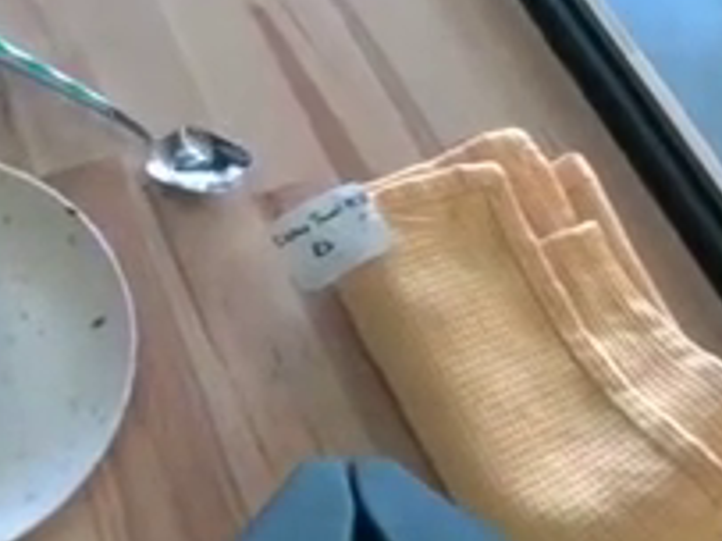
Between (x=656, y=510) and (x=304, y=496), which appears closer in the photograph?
(x=304, y=496)

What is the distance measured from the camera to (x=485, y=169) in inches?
20.57

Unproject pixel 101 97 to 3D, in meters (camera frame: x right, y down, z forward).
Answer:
(-0.129, -0.085, 0.564)

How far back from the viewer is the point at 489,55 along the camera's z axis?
0.618 meters

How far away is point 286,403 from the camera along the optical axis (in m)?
0.499

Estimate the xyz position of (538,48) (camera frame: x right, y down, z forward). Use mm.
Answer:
(92, -117, 626)

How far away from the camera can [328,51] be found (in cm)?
60.5

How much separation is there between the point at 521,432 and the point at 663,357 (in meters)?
0.073

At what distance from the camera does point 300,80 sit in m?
0.593

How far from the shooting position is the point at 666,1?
1.901 metres

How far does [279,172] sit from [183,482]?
16.4 centimetres

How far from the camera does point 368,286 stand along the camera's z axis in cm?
49.5

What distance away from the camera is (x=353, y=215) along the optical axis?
499 mm

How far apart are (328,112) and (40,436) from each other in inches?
8.66

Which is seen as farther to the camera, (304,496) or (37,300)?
(37,300)

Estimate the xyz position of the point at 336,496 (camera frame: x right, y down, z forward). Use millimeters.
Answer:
(-2, 18, 94)

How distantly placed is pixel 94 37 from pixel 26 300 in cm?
15.9

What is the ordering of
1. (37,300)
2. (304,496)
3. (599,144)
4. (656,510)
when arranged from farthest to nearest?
(599,144)
(37,300)
(656,510)
(304,496)

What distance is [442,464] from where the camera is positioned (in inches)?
18.78

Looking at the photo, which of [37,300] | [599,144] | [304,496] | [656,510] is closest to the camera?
[304,496]

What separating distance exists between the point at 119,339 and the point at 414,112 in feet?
0.645

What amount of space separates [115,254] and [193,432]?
0.311ft
